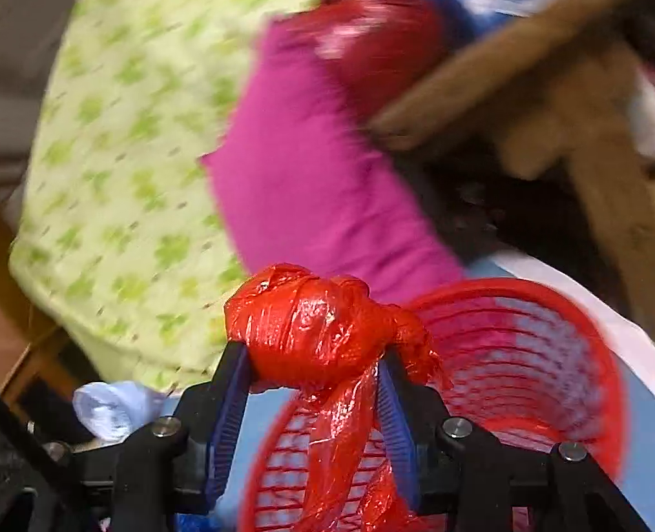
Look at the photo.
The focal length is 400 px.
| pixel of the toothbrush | Not found |
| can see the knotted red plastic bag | Yes |
